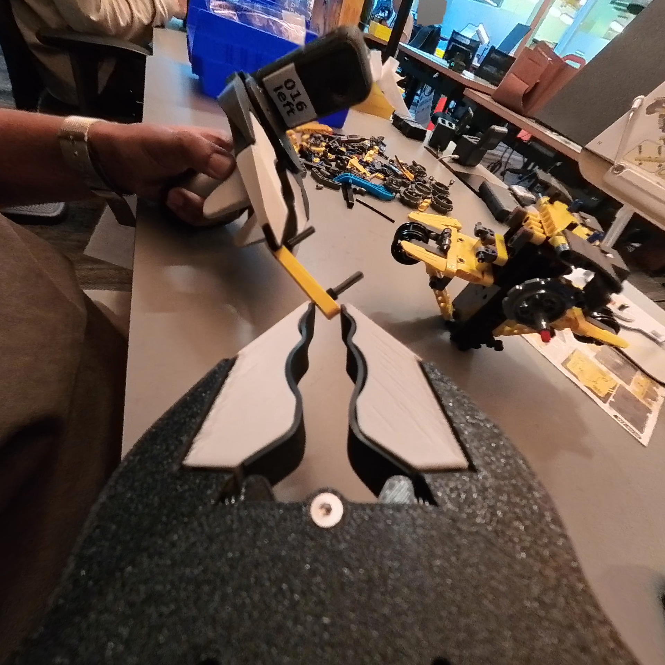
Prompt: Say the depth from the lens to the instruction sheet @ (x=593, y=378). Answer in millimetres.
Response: 300 millimetres

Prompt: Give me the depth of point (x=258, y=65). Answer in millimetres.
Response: 467 millimetres

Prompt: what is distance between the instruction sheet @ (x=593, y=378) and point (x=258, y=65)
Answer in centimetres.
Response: 66.2 centimetres

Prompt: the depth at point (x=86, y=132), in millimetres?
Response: 208 millimetres

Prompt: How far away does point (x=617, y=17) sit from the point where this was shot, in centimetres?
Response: 407.5 centimetres

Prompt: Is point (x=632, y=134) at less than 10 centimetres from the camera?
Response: No

